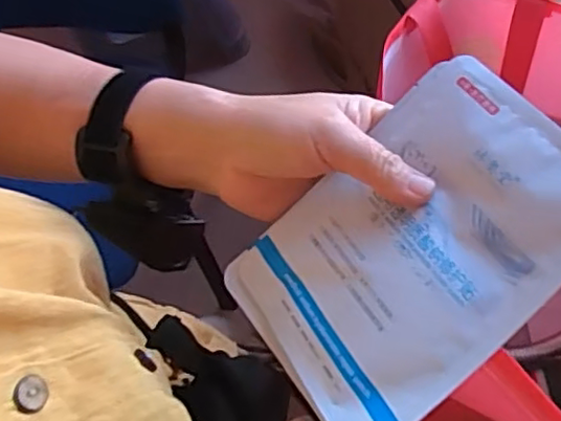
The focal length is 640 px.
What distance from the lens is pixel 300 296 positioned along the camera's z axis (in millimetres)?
326

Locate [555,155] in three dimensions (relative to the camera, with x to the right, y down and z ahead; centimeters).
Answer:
(12.9, -2.5, 28.2)

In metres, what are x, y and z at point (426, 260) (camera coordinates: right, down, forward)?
(0.069, 0.022, 0.300)

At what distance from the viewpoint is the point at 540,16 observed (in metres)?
0.444

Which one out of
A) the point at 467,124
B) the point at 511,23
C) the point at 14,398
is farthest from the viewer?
the point at 511,23

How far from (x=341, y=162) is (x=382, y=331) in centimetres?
7.9

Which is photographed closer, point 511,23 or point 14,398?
point 14,398

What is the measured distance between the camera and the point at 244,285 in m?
0.347

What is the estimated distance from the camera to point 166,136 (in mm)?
342

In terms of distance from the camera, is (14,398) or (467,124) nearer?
(14,398)

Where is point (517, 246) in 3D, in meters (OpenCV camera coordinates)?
(0.108, 0.016, 0.284)

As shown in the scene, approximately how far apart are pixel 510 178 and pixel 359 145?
73mm

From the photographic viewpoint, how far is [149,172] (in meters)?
0.362

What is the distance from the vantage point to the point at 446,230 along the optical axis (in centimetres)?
30.3

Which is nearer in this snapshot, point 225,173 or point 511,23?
point 225,173

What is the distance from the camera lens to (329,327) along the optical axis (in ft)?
1.029

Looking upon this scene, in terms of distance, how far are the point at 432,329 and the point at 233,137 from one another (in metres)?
0.131

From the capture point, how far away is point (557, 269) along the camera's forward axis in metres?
0.275

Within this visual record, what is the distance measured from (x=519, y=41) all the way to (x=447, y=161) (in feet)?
0.768

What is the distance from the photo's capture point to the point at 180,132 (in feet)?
1.106

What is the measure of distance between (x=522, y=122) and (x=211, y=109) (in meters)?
0.156

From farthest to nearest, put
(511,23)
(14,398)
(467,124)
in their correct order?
(511,23) → (467,124) → (14,398)

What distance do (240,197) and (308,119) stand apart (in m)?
0.059
